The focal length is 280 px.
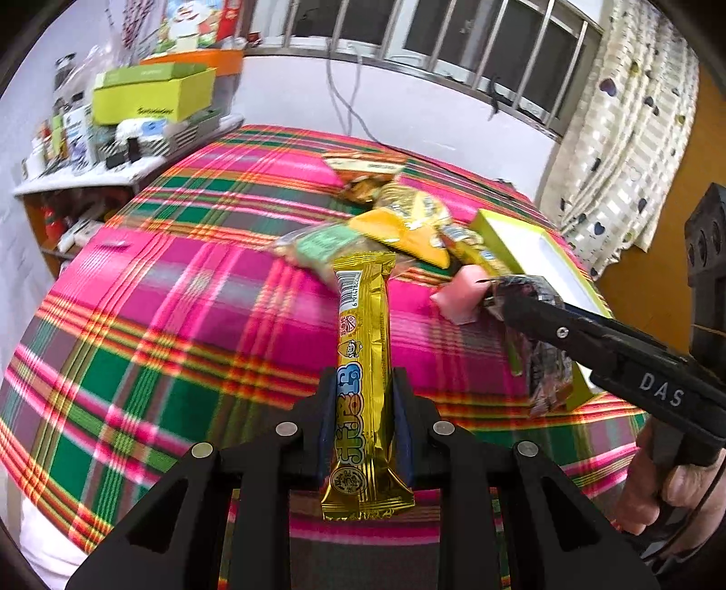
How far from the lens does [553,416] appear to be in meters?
0.187

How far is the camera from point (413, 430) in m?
0.079

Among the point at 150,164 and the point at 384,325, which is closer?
the point at 384,325

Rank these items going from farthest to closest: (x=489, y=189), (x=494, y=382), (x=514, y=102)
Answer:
(x=514, y=102) → (x=489, y=189) → (x=494, y=382)

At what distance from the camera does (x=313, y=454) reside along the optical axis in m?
0.071

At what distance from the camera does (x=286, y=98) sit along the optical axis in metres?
0.631

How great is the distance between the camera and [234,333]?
18.0cm

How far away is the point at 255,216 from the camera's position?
0.903 feet

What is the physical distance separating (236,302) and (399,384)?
0.482 ft

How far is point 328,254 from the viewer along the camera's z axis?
194 millimetres

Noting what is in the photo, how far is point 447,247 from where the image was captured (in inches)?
10.66

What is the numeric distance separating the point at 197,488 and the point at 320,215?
29.1 centimetres

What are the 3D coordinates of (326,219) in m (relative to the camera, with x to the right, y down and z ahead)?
(-0.038, -0.094, 0.298)

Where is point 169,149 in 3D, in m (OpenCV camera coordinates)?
(-0.356, -0.290, 0.369)

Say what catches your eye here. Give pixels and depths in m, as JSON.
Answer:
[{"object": "plaid cloth", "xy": [181, 295], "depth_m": 0.188}, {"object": "long gold foil snack bar", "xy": [363, 386], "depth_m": 0.105}]

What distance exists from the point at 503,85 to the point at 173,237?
973mm

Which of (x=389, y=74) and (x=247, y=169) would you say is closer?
(x=247, y=169)

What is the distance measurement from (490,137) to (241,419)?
0.912 metres
